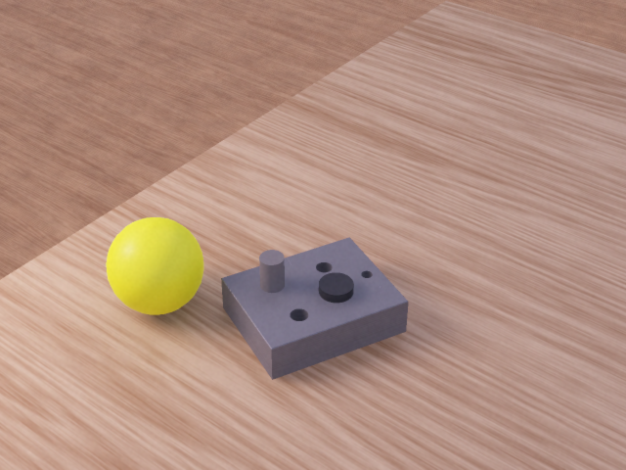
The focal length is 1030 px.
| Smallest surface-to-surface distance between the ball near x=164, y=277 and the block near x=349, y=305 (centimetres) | 1.3 |
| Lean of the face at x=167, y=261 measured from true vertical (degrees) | 40 |
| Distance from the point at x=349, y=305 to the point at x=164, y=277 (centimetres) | 12.3 |
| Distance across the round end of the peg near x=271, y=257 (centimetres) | 1.6 |
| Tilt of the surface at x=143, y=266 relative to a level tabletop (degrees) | 51 |
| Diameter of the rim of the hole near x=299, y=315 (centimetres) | 1.2 |
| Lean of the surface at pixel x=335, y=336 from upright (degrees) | 0 |
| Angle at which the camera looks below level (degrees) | 37 |
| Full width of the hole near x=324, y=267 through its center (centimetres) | 1.1 |
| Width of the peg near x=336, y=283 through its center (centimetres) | 2.3 |
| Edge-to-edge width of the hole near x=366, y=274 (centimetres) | 0.8 |
